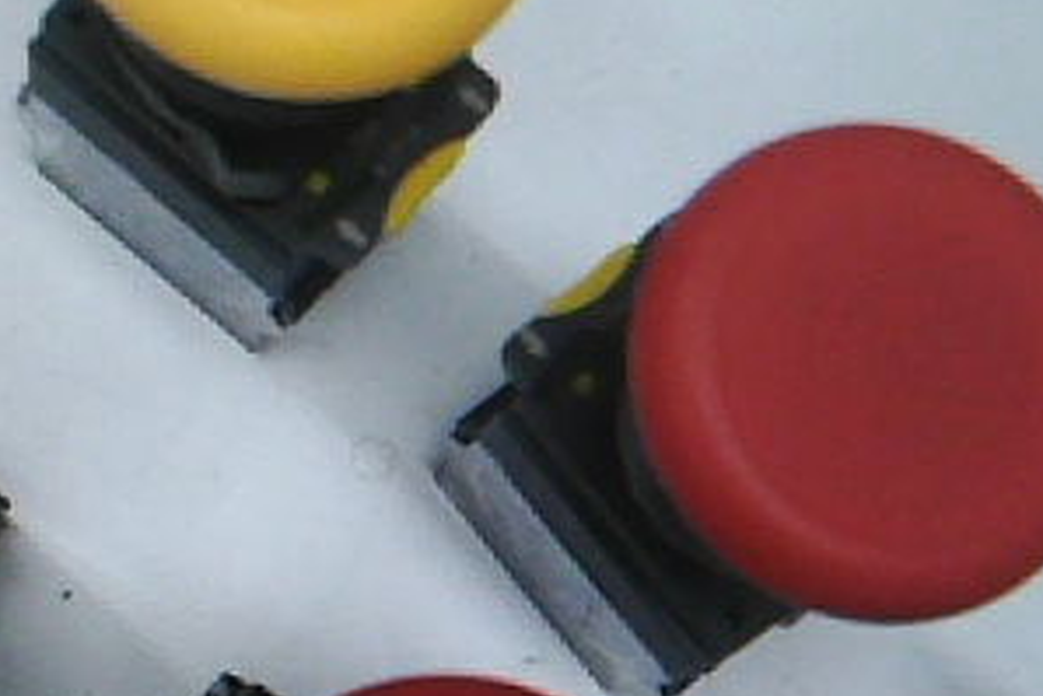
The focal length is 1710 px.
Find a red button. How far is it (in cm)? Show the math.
Position in the image: (876, 348)
Opposite edges: (876, 127), (876, 617)
Span in pixels = 617 − 127 = 490 px
True span ≈ 3.7 cm
Distance = focal length × true span / span in pixels = 1710 × 3.7 / 490 = 12.9 cm
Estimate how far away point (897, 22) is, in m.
0.219
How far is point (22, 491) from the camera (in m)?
0.188
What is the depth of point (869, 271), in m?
0.128
